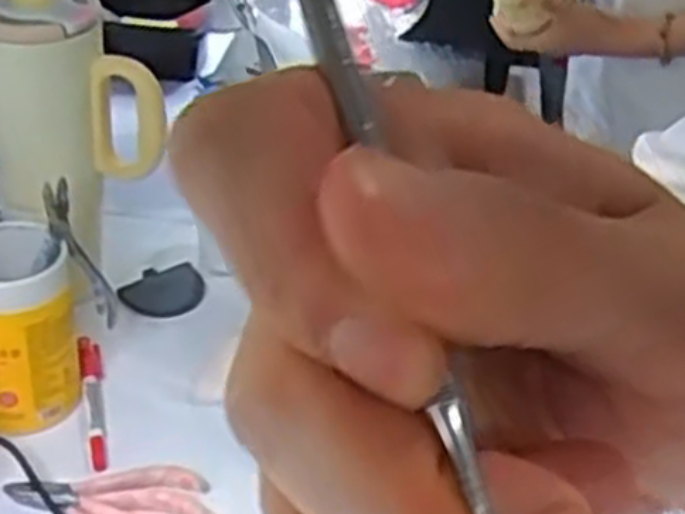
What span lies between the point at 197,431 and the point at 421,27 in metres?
0.738

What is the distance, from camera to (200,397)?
2.746 feet

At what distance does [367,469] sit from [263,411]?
0.049 feet

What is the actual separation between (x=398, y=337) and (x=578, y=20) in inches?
41.74

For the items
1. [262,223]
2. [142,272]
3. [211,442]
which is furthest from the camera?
[142,272]

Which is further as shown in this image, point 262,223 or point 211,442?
point 211,442

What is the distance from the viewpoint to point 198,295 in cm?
93.3

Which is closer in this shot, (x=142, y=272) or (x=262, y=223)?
(x=262, y=223)

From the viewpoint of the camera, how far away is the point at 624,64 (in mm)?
1123

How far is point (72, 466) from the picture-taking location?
0.818 m

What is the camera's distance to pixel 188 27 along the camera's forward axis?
4.214 ft

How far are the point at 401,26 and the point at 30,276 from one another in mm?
780

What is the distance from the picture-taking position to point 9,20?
775 millimetres

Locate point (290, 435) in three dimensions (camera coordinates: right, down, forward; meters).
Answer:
(-0.006, 0.021, 0.135)

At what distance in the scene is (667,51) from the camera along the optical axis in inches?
43.70

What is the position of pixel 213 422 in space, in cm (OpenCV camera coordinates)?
(-9.5, 12.0, 80.8)

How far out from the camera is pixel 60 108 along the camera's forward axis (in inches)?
31.66

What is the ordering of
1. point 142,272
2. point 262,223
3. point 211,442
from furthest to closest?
point 142,272 > point 211,442 > point 262,223

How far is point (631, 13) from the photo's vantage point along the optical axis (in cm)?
114.6

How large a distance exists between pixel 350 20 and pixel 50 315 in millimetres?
795

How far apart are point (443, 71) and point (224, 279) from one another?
1.731 ft

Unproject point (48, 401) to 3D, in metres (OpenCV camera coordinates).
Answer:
(-0.211, 0.103, 0.793)
